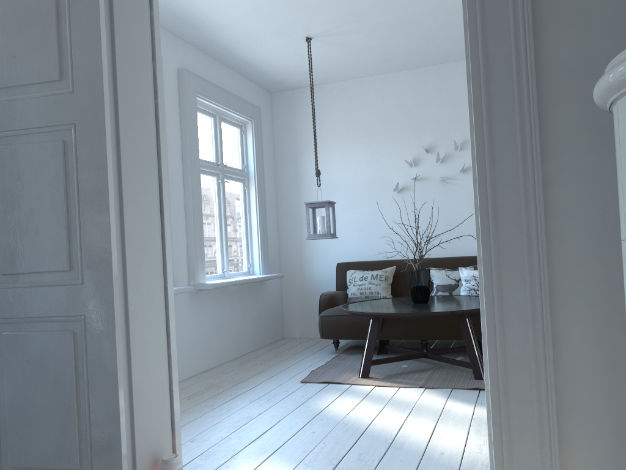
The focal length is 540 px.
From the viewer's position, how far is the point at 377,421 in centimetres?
301

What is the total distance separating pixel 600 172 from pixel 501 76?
386 mm

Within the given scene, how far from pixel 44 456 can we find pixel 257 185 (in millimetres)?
3882

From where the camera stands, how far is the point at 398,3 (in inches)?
163

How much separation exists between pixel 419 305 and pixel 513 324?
8.78 ft

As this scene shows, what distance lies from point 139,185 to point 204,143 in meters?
2.90

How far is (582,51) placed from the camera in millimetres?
1524

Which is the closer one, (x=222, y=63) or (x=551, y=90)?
(x=551, y=90)

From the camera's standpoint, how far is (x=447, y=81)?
18.2 feet

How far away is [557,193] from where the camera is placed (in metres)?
1.55

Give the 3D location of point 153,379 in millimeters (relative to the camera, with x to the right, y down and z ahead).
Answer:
(-642, 541, 2178)

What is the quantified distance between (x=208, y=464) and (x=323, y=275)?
11.9 feet

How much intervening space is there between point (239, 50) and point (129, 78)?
296 centimetres

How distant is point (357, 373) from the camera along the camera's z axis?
4.20m

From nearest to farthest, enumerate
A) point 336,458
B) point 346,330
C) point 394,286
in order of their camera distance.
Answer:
point 336,458
point 346,330
point 394,286

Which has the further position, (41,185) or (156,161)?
(156,161)

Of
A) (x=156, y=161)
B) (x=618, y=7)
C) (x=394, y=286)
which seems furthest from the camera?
(x=394, y=286)

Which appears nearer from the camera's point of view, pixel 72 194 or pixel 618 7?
pixel 618 7

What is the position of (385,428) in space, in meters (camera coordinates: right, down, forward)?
(0.39, 0.98, 2.88)

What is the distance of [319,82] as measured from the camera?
5.94 metres

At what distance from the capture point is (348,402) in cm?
341

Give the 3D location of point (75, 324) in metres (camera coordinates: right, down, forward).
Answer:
(-0.89, 0.30, 2.03)

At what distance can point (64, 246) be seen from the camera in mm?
2033
